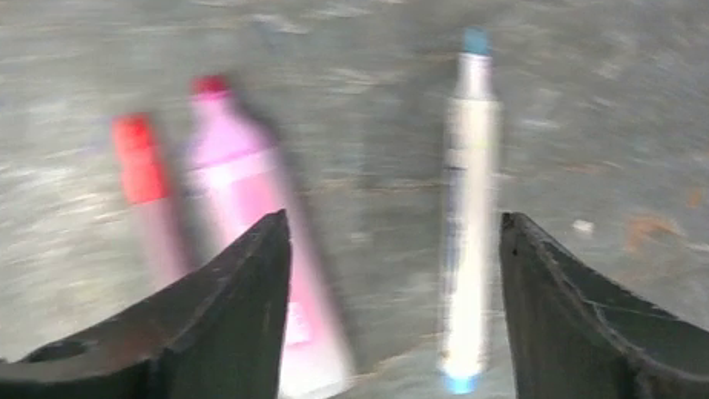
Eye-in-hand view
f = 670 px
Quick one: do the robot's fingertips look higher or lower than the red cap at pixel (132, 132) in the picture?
lower
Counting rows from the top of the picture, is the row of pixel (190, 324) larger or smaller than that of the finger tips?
larger
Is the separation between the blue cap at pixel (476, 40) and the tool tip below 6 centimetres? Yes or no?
no
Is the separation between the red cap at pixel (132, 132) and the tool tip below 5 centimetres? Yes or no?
no
